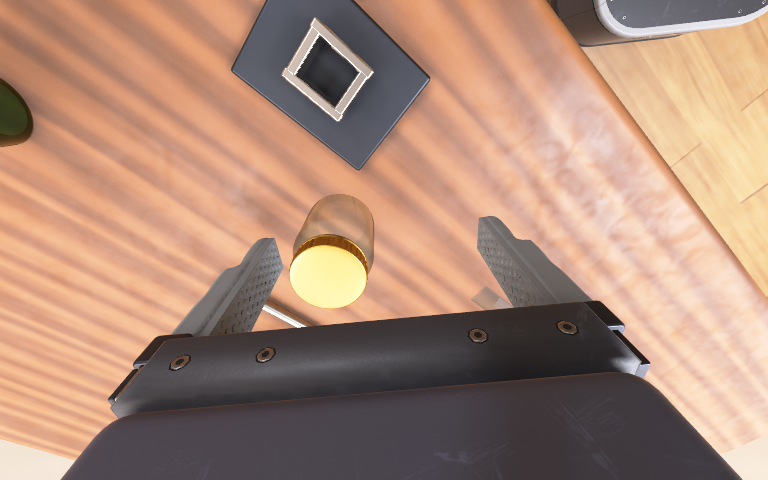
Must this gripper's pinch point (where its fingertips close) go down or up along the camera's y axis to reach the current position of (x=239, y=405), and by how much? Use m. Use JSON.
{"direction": "down", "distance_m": 0.032}

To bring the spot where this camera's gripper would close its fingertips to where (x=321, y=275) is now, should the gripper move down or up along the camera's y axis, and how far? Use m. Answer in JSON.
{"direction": "down", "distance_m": 0.024}

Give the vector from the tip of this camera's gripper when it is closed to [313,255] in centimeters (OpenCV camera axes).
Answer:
(-4.7, 0.9, 4.4)

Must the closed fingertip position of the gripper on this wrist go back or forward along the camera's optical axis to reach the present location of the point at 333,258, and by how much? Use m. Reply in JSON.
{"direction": "forward", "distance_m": 0.046}

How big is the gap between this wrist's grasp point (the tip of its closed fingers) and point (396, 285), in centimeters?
18.9

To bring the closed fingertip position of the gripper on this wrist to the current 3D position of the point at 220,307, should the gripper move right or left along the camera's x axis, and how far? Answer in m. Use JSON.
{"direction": "left", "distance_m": 0.057}

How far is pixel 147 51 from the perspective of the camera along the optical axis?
23.3cm

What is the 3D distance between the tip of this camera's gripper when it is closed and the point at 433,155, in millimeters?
148

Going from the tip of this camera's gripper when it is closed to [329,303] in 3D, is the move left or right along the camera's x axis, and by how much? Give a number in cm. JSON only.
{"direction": "left", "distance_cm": 3.9}

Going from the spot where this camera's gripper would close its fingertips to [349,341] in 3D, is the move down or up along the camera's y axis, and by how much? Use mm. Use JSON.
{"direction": "down", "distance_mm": 23}

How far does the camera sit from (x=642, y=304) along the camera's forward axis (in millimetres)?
369

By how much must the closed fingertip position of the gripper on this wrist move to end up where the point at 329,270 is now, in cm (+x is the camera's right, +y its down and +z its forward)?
(-3.6, 2.1, 5.0)

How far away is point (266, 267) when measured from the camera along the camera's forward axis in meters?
0.14

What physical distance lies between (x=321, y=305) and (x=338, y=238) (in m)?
0.06

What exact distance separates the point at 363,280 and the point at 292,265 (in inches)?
2.07

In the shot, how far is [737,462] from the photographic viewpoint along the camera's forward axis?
149.5 cm

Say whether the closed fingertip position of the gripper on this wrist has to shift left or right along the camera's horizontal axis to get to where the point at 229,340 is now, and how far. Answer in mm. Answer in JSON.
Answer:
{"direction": "left", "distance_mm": 36}

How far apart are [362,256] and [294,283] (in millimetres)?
54

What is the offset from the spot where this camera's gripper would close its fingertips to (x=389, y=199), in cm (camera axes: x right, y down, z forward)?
(0.9, -4.2, 13.2)

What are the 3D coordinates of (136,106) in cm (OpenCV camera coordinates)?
(-21.1, -11.4, 25.1)
